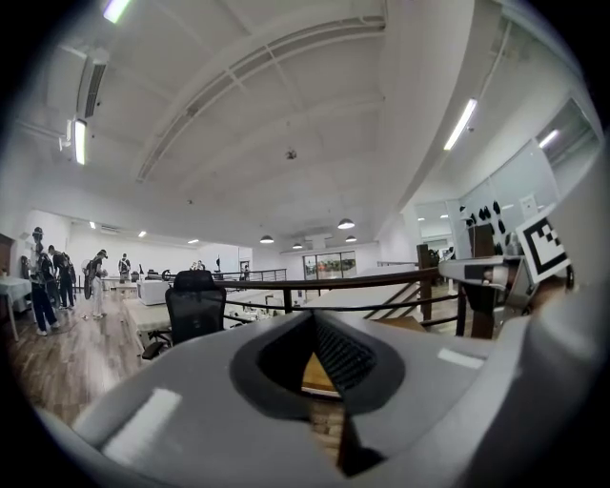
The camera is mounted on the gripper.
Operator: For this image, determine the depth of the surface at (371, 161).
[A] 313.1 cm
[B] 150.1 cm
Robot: [A]
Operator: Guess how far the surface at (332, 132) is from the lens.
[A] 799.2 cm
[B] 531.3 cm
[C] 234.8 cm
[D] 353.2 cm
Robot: [C]
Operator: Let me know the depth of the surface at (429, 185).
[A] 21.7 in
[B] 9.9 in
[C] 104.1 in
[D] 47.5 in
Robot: [C]
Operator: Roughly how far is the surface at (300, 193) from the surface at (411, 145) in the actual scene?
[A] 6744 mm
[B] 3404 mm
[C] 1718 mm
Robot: [B]
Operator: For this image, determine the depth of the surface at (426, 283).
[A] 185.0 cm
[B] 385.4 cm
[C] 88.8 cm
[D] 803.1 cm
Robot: [A]
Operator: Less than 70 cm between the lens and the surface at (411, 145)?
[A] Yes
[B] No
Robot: [B]
